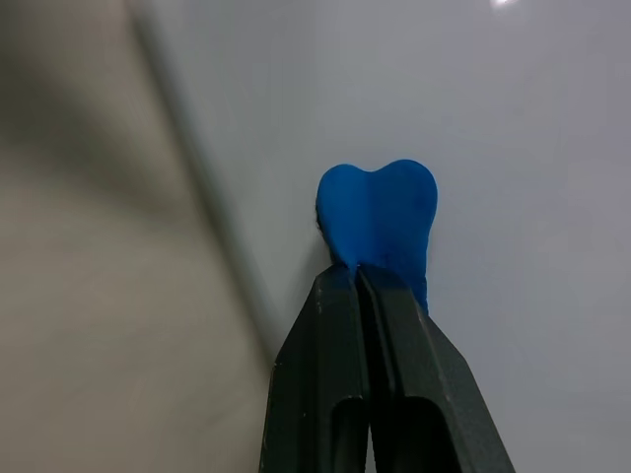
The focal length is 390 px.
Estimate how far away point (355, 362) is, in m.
0.06
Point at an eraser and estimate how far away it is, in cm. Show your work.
Location: (380, 212)
Opposite edges: (320, 227), (428, 237)
Apparent size = √((428 − 320)² + (237 − 227)²) = 108 px
True size ≈ 3.1 cm
Depth = focal length × true size ÷ apparent size = 390 × 3.1 ÷ 108 = 11.2 cm
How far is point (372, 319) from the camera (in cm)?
7.2
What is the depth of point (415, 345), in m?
0.07
